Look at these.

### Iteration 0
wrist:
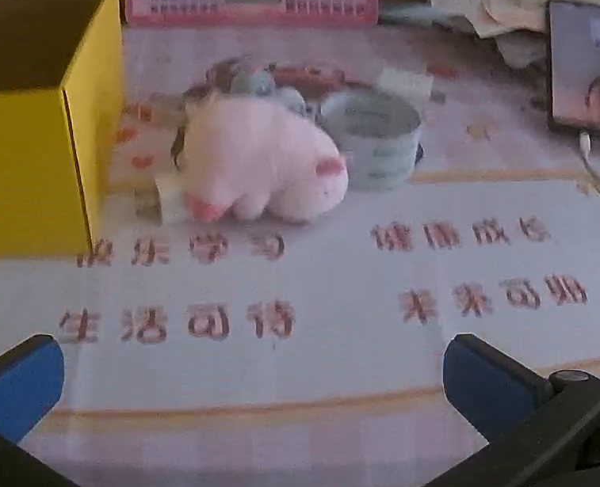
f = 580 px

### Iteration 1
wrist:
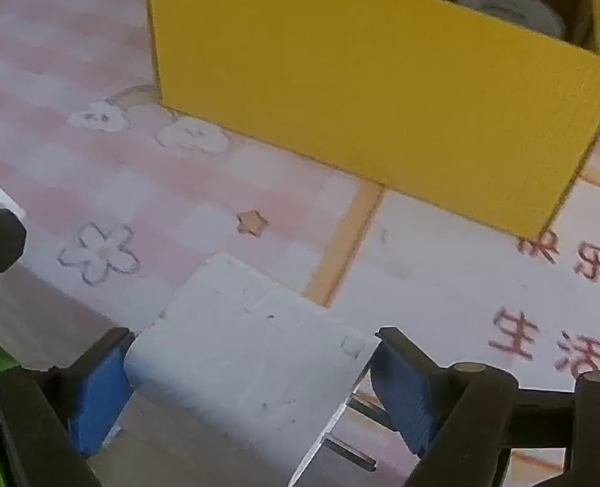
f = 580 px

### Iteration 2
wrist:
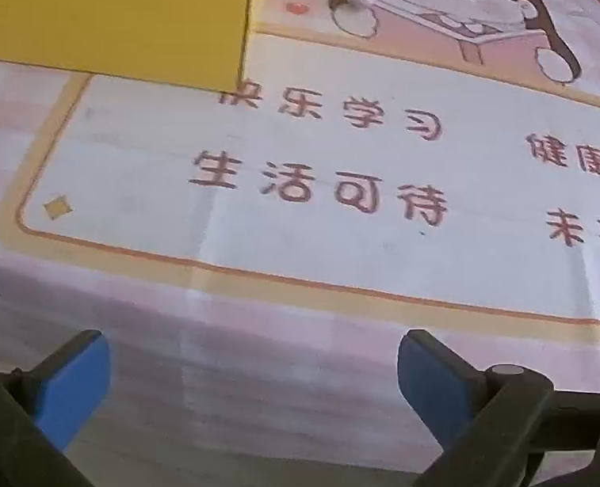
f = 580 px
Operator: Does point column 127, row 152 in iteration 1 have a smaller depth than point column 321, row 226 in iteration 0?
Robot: yes
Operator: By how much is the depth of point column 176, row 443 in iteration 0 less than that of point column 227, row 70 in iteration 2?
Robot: 5 cm
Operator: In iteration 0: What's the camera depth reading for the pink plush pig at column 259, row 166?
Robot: 37 cm
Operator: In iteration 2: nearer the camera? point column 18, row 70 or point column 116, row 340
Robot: point column 116, row 340
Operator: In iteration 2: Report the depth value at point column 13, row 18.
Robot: 30 cm
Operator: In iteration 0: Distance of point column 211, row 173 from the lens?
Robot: 37 cm
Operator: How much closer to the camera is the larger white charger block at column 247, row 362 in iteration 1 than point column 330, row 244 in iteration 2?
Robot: 16 cm
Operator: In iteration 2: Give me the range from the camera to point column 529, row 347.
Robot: 27 cm
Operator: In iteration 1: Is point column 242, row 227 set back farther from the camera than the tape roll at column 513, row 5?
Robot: no
